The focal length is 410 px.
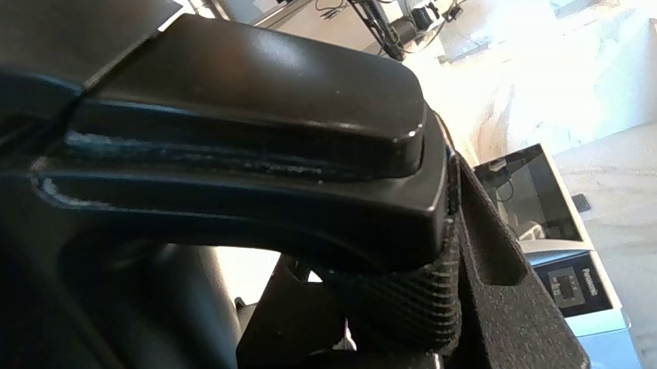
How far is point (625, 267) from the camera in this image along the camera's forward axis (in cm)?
84.6

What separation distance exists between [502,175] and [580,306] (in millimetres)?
355

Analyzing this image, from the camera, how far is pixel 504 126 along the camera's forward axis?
139.7cm

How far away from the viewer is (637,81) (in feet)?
3.947

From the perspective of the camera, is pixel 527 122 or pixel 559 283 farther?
pixel 527 122

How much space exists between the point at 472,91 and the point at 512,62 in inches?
6.27

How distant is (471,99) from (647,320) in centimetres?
88.9

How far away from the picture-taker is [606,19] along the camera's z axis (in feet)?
3.858

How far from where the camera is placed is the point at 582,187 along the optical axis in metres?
1.154

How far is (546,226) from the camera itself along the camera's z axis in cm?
55.5

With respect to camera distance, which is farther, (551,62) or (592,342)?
(551,62)

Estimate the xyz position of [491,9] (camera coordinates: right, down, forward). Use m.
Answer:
(0.709, -0.758, 1.688)

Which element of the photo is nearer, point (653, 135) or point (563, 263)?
point (563, 263)

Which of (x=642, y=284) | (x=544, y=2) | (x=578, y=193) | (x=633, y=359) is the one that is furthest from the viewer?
(x=544, y=2)

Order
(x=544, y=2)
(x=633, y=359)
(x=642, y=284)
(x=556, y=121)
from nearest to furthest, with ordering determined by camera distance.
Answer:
(x=633, y=359)
(x=642, y=284)
(x=556, y=121)
(x=544, y=2)

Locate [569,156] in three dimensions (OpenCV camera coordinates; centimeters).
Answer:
(82.0, -9.4, 131.8)

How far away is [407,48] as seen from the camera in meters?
1.205

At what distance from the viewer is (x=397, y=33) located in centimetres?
119.1

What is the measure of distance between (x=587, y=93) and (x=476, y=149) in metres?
0.403

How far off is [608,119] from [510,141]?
31.5 cm

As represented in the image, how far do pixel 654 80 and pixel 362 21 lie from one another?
3.076 feet

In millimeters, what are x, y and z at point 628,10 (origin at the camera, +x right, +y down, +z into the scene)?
(916, -532, 1148)

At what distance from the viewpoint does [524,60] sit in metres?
1.301
